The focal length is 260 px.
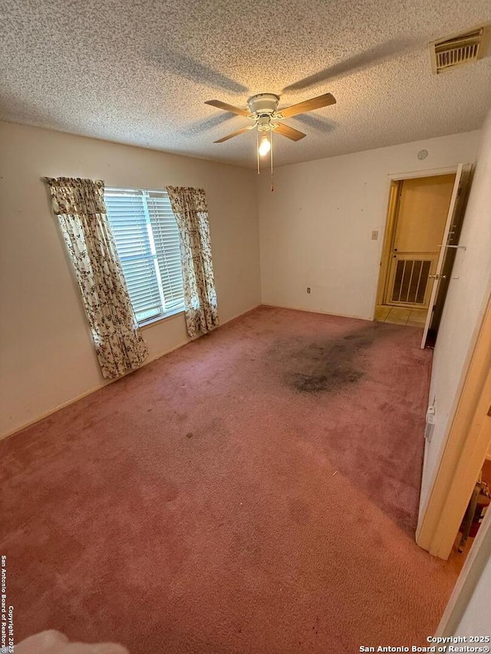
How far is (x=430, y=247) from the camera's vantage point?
4.15m

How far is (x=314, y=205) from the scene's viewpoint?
4055 mm

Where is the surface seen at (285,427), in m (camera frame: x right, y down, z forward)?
(0.33, 0.82, 2.12)

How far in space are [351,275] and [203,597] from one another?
3.99 m

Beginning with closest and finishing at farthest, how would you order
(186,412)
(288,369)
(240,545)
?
1. (240,545)
2. (186,412)
3. (288,369)

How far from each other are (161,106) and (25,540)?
2837 mm

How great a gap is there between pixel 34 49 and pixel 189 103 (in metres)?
0.89

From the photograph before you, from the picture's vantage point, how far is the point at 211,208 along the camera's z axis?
3.71 metres

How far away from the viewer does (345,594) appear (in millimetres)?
1160

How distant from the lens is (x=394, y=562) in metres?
1.26

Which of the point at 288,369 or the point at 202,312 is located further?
the point at 202,312

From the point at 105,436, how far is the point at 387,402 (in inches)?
95.7

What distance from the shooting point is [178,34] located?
3.80 feet

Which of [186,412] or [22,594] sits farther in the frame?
[186,412]

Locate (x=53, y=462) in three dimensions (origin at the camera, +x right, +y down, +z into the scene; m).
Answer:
(-1.43, 1.01, 1.93)

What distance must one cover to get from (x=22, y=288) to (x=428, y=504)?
3.06 m

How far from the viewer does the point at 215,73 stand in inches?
57.6

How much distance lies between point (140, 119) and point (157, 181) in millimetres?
981

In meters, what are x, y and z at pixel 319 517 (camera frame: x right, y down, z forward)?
(0.42, 1.07, 1.47)

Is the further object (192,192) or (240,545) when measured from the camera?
(192,192)

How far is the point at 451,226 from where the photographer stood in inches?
108

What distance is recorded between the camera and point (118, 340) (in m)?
2.80

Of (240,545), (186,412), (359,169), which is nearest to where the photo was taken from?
(240,545)
